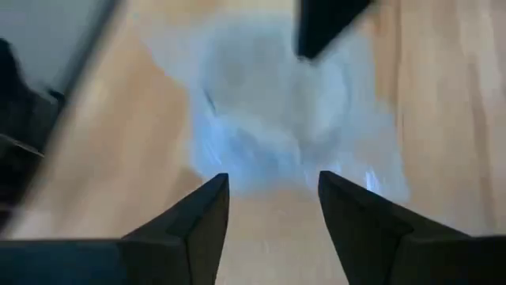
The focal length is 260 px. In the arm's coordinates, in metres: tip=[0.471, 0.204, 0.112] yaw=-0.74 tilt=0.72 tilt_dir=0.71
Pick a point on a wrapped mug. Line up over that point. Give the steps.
Wrapped mug: at (269, 119)
Going straight down, the gripper lands at: (249, 213)
Offset right in the picture ≈ 0.019 m
Offset up in the picture ≈ 0.093 m
Picture right, in the arm's axes = (cos(yaw), sin(yaw)) = (cos(-0.74), sin(-0.74)) = (0.738, -0.674)
Picture up, in the arm's axes = (-sin(yaw), cos(yaw)) = (0.674, 0.738)
Move = offset right × picture right + offset up × picture up = 0.019 × (0.738, -0.674) + 0.093 × (0.674, 0.738) = (0.077, 0.056) m
Goal = tip + move = (0.471, 0.204) + (0.077, 0.056) = (0.548, 0.260) m
Length of the move = √(0.077² + 0.056²) = 0.095 m
Lined up already (within 0.02 m)? 0.095 ≥ 0.02, so no
